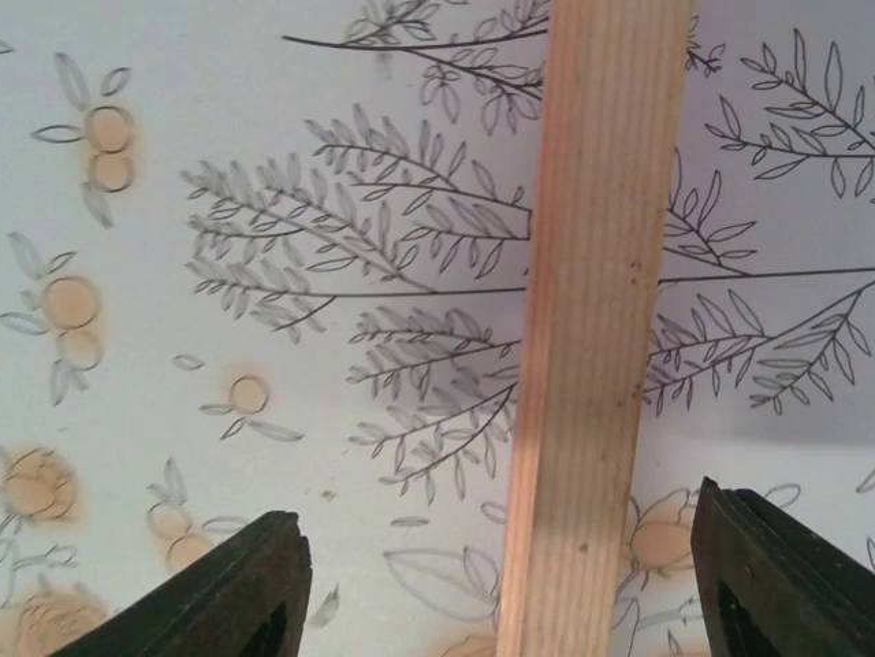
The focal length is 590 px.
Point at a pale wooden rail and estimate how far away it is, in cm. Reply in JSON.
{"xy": [617, 40], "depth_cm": 9.3}
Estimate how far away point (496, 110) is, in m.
0.10
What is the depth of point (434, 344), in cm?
11.4
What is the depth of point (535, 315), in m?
0.10
